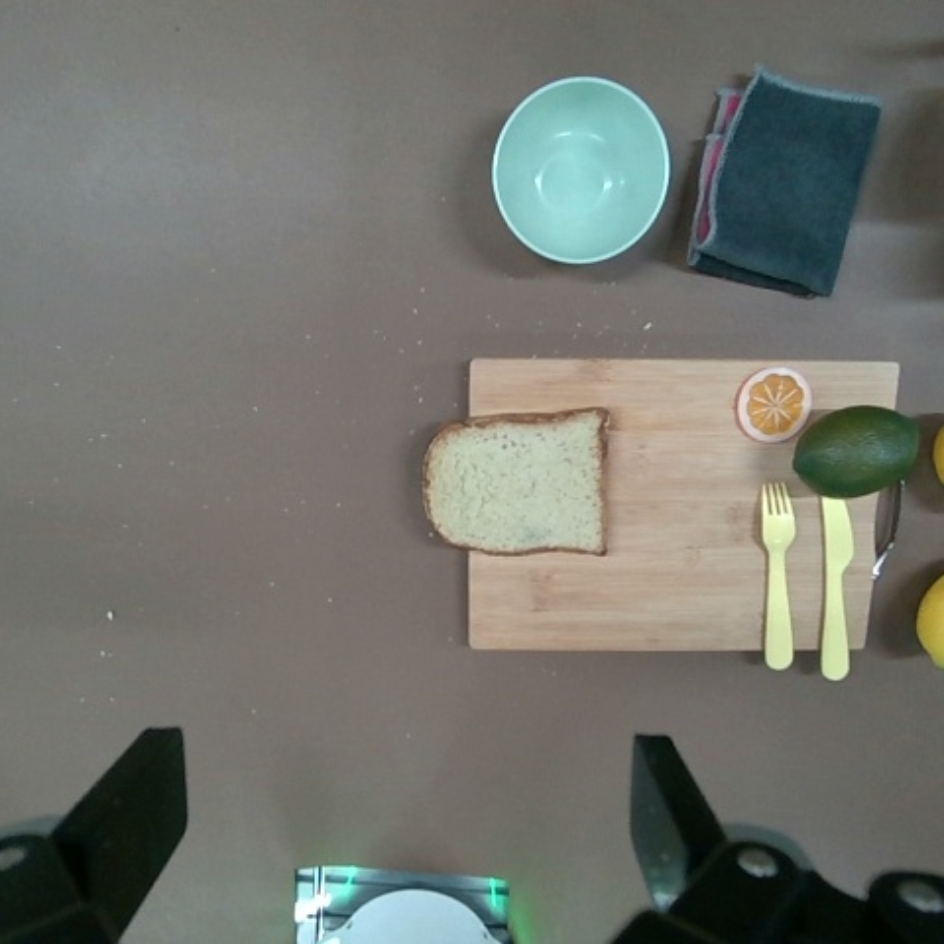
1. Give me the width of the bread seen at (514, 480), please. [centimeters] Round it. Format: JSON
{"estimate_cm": 14}
